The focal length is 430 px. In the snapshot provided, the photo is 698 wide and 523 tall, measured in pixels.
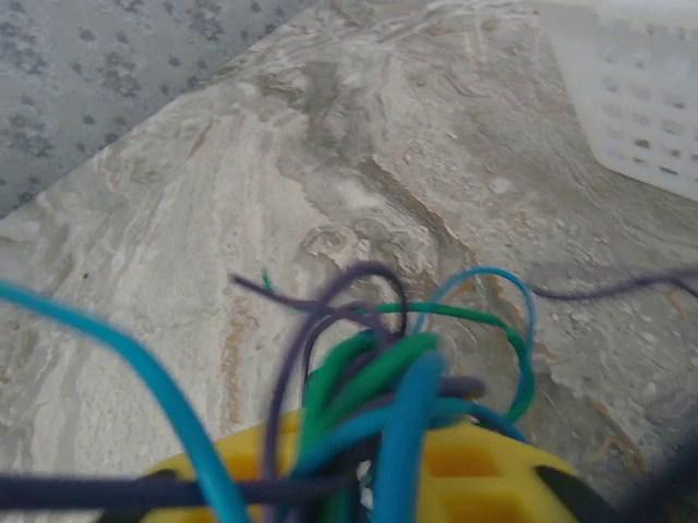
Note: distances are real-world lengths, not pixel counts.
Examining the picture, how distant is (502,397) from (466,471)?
99mm

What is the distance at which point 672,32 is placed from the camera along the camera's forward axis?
100 mm

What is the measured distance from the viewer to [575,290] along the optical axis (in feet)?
0.566

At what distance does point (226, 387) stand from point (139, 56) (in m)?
0.422

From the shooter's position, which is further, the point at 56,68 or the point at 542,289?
the point at 56,68

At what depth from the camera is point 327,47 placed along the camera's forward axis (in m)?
0.388

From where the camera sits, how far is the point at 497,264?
0.632 ft

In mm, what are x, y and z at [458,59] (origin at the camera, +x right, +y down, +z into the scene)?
(77, -144, 300)

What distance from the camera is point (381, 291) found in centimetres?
20.6

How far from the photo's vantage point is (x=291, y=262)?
240mm

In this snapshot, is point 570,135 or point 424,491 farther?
point 570,135

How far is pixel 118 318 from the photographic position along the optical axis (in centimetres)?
26.5

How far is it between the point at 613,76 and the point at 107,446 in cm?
26.8

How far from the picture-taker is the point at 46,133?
0.456m

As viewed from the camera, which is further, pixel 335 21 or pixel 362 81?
pixel 335 21

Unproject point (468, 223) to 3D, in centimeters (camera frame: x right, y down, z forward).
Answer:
(5.9, -1.9, 21.2)
